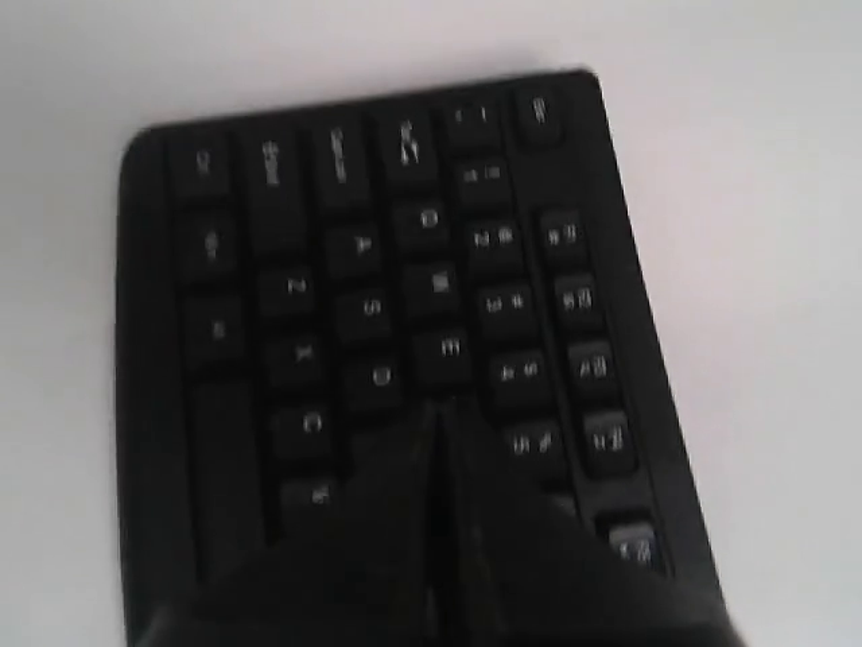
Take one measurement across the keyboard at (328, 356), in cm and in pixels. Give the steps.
Real span ≈ 14.3 cm
Edges: (117, 372), (654, 332)
Span in pixels = sqrt((654 - 117)^2 + (372 - 332)^2) = 538 px
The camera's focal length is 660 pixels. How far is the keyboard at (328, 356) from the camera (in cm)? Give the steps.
Depth = focal length * real span / span in pixels = 660 * 14.3 / 538 = 17.5 cm
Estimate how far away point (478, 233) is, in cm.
17.8
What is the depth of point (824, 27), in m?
0.216
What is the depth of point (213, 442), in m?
0.168
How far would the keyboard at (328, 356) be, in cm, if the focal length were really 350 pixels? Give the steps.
Depth = focal length * real span / span in pixels = 350 * 14.3 / 538 = 9.3 cm
